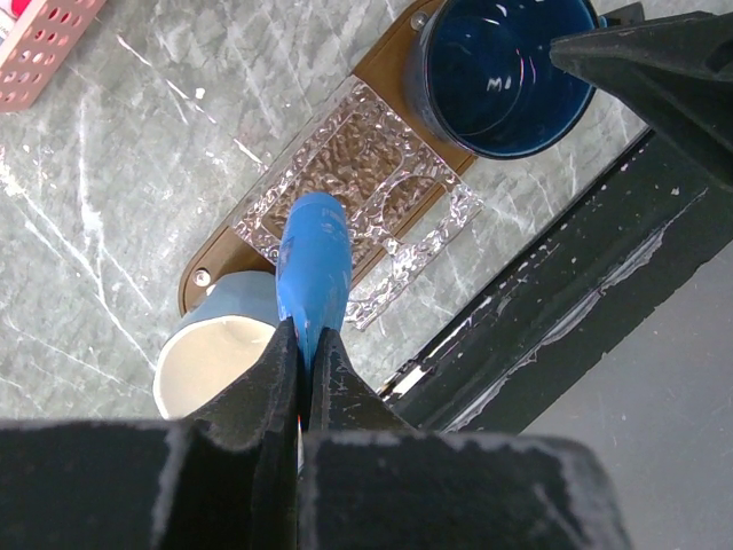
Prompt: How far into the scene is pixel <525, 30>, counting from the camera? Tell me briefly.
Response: About 0.292 m from the camera.

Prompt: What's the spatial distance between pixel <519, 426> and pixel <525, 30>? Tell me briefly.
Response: It's about 0.318 m.

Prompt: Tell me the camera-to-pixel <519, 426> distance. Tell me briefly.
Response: Somewhere near 0.445 m.

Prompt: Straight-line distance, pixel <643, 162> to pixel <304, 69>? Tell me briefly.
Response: My estimate is 0.263 m.

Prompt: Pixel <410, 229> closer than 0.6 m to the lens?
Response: yes

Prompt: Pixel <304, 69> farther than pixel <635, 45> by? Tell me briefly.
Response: 0.186 m.

